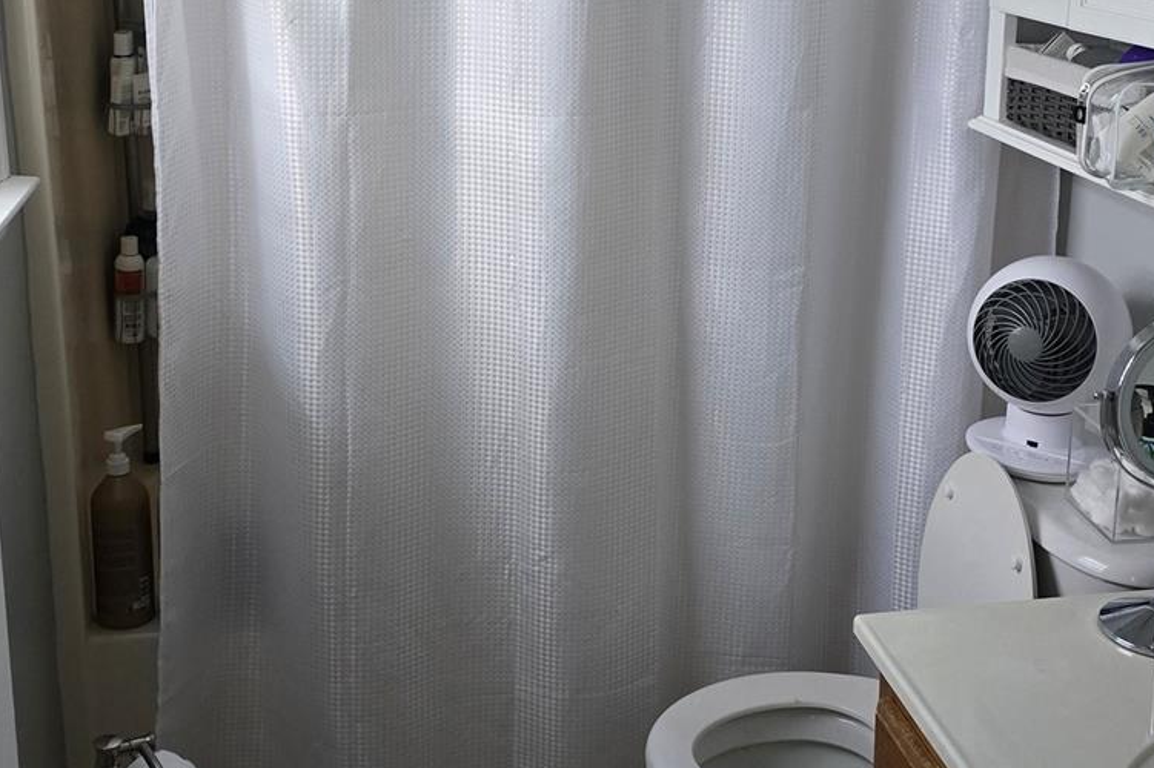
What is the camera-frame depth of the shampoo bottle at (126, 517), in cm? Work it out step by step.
Edges: (120, 427), (125, 632)
Real span across the line of sight ~ 29.3 cm
Span in pixels = sqrt((125 - 120)**2 + (632 - 427)**2) = 205 px
Focal length ~ 1570 px
Distance = focal length * real span / span in pixels = 1570 * 29.3 / 205 = 224.4 cm
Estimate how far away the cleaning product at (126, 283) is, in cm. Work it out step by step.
Edges: (127, 233), (128, 346)
Real span across the line of sight ~ 18.8 cm
Span in pixels = sqrt((128 - 127)**2 + (346 - 233)**2) = 113 px
Distance = focal length * real span / span in pixels = 1570 * 18.8 / 113 = 261.2 cm
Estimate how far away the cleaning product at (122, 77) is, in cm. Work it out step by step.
Edges: (124, 29), (122, 138)
Real span across the line of sight ~ 17.9 cm
Span in pixels = sqrt((124 - 122)**2 + (138 - 29)**2) = 109 px
Distance = focal length * real span / span in pixels = 1570 * 17.9 / 109 = 257.8 cm
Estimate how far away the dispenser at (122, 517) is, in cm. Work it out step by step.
Edges: (118, 427), (125, 632)
Real span across the line of sight ~ 29.4 cm
Span in pixels = sqrt((125 - 118)**2 + (632 - 427)**2) = 205 px
Distance = focal length * real span / span in pixels = 1570 * 29.4 / 205 = 225.2 cm
